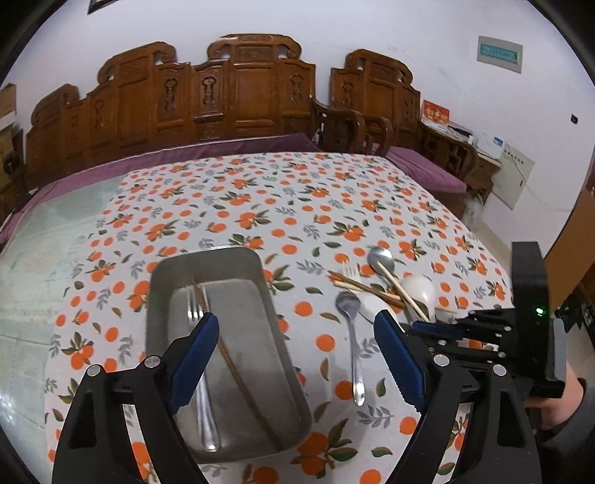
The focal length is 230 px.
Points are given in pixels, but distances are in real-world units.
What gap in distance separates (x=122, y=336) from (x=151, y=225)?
21.9 centimetres

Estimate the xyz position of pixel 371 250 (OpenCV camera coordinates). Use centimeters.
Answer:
(11.0, -0.5, 32.8)

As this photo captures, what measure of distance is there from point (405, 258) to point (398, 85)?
4.820ft

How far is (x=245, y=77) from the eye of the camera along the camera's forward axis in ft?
3.106

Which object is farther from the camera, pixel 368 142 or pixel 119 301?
pixel 368 142

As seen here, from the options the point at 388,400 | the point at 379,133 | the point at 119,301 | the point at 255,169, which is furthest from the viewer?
the point at 379,133

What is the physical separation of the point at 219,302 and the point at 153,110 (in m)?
1.257

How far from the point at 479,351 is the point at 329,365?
0.486 feet

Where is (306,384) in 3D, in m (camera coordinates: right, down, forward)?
(0.010, 0.127, 0.196)

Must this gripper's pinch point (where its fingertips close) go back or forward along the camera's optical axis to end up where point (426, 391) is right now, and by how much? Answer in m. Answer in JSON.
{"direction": "back", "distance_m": 0.070}

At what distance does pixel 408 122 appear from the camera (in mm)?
1270

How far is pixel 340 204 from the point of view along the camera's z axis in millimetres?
443

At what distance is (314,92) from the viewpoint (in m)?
1.079

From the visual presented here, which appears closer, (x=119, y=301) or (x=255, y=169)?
(x=119, y=301)

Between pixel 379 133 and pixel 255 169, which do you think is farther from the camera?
pixel 379 133

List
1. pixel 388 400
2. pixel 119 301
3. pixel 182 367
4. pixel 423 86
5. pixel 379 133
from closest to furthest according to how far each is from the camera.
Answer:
pixel 182 367 → pixel 388 400 → pixel 119 301 → pixel 379 133 → pixel 423 86

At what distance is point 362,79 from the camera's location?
1.075 meters

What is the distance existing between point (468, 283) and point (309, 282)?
0.281 m

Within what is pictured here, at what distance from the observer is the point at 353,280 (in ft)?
0.934

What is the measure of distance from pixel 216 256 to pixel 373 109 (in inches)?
56.85

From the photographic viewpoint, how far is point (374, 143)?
90.9 centimetres

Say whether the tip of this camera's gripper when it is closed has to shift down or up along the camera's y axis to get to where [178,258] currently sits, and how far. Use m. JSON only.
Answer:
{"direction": "up", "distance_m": 0.029}

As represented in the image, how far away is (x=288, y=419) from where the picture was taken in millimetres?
169

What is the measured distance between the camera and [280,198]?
1.439ft

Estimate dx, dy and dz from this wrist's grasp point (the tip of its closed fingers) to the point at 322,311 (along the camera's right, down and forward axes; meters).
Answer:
(0.030, 0.033, 0.131)

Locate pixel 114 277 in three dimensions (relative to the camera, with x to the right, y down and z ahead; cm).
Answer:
(-26.9, 3.5, 25.6)

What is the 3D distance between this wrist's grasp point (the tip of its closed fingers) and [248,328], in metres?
0.124
